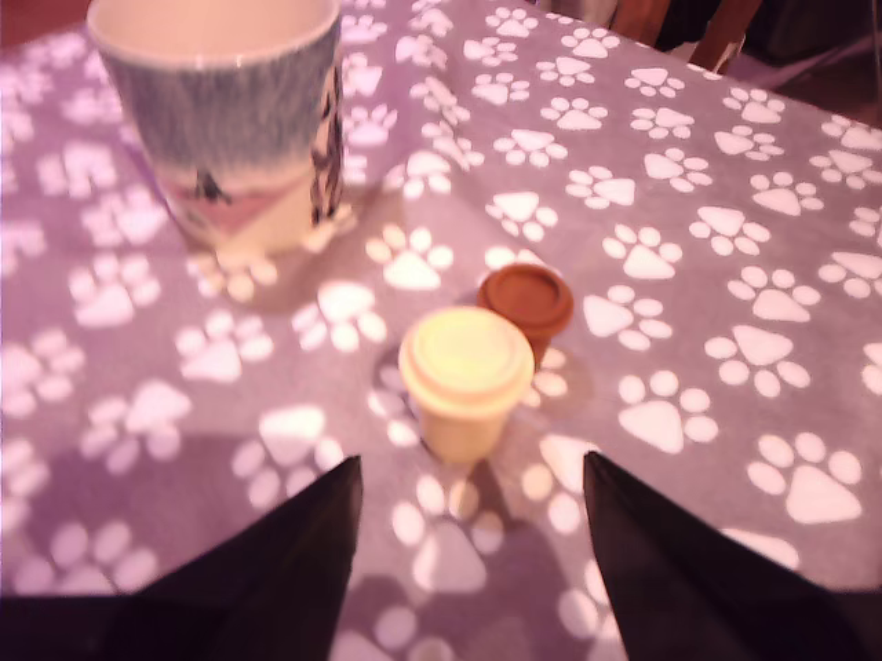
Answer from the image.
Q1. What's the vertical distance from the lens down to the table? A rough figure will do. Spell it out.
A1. one hundred sixty-nine millimetres

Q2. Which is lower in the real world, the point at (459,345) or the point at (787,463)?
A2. the point at (787,463)

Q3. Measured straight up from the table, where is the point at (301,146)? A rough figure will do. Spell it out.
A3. forty-three millimetres

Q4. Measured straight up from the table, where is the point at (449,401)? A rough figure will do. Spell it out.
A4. thirty-seven millimetres

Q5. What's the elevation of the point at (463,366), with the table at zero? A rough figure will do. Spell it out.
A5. forty millimetres

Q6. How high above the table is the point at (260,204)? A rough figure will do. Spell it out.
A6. twenty-four millimetres

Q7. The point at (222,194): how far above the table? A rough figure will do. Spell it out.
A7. thirty millimetres

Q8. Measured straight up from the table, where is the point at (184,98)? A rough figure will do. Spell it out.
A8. sixty-seven millimetres

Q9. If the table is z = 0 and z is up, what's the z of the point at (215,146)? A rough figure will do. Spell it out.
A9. fifty millimetres

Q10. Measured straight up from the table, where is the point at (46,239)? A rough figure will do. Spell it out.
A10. zero millimetres

